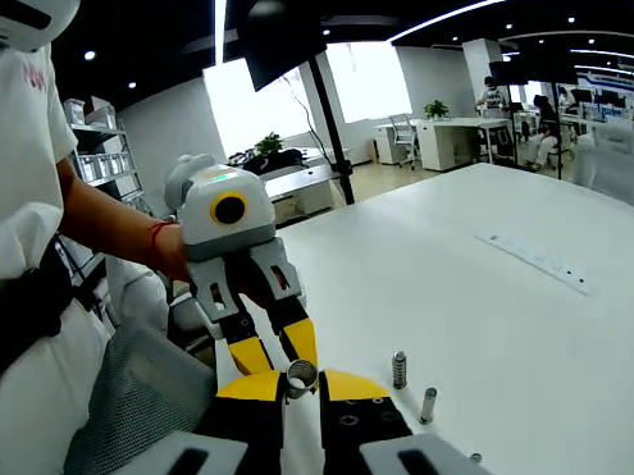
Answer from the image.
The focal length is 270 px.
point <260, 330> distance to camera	43 centimetres.
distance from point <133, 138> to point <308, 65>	329 centimetres.
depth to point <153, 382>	26 centimetres.
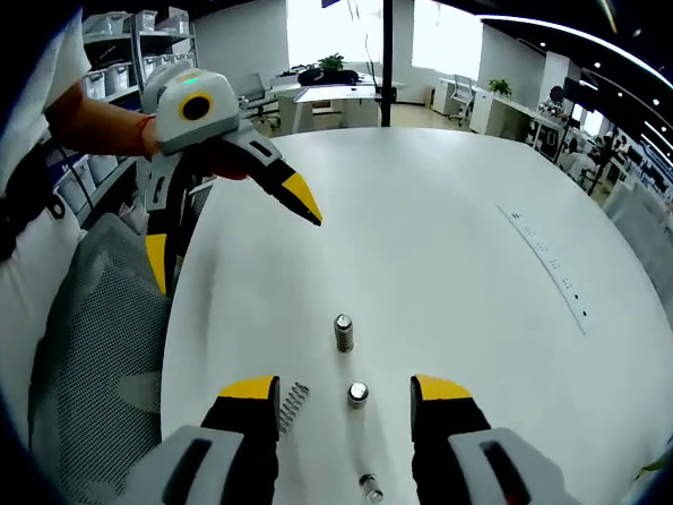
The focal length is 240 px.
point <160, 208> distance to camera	15 centimetres.
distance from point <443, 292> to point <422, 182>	26 centimetres.
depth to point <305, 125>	239 centimetres.
